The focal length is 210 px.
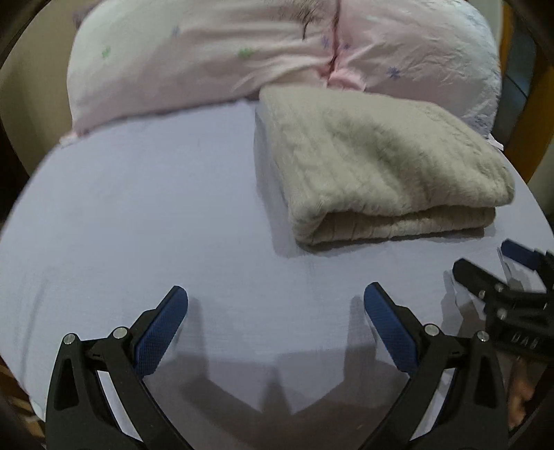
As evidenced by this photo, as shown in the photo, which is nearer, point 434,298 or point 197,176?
point 434,298

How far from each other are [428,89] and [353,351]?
41.5 cm

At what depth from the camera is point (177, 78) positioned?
0.230 metres

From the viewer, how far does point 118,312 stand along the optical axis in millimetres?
107

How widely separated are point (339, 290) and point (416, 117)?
0.528 ft

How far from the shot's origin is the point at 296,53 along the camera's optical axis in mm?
238

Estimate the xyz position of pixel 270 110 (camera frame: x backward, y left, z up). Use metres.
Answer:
(-0.148, 0.005, 0.089)

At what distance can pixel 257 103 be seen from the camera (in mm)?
258

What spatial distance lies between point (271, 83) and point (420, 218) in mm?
256

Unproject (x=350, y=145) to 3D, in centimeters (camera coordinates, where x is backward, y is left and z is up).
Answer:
(-12.6, -4.7, 5.2)

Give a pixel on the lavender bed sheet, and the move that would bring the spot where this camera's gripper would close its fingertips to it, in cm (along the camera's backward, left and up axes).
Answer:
(145, 215), offset (-2.2, 10.6, 4.5)

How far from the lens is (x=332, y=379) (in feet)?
0.304

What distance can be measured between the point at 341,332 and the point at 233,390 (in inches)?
2.69

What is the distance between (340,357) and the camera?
0.099 m

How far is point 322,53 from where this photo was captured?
251 millimetres

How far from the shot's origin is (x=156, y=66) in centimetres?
20.7

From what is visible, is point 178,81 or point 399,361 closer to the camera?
point 399,361

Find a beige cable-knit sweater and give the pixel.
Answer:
(377,166)

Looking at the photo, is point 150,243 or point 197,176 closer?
point 150,243
